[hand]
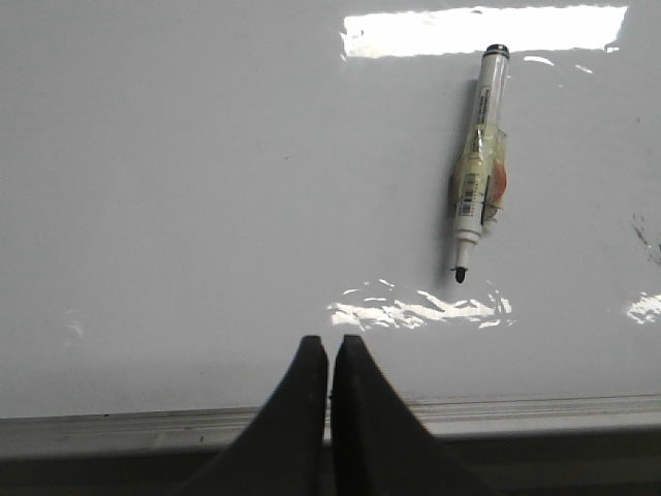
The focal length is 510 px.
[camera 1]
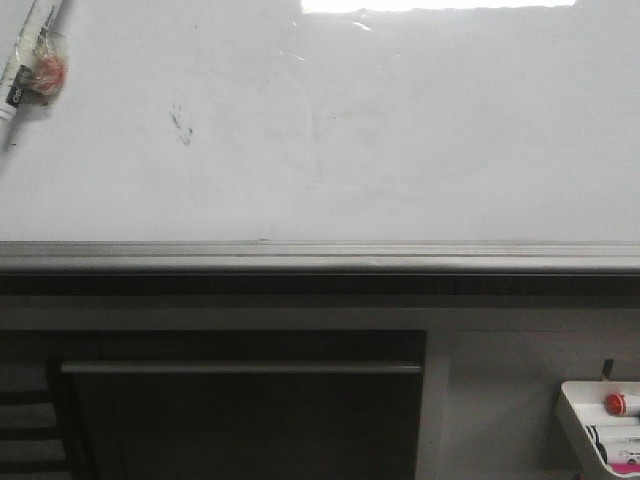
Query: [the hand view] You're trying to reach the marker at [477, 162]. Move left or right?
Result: Right.
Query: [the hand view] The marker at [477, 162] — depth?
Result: Approx. 27.2 cm.
